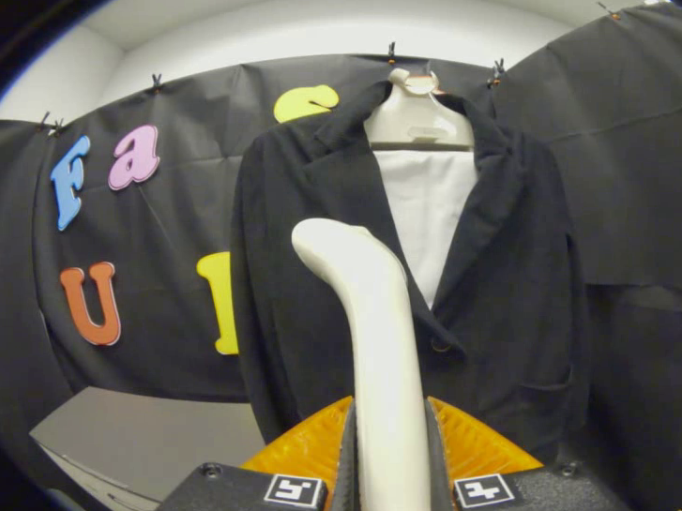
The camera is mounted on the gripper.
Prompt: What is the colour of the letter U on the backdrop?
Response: Orange-red

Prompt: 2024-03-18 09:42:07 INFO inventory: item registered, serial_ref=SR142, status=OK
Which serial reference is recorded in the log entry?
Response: The recorded serial reference is SR142.

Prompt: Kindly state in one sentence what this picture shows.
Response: The picture shows a gripper with orange fingers holding a curved white object in front of a dark jacket on a hanger, with colourful letters on the black backdrop.

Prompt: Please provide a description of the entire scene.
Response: A dark jacket with a white panel or garment visible at its open front hangs from a pale hanger before black fabric drapes. Colourful cut-out letters are attached to the fabric on the left, above a grey box-like object. In the foreground, a gripper with orange fingers holds a smooth, curved white object.

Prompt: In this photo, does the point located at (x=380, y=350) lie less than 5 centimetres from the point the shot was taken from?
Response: No

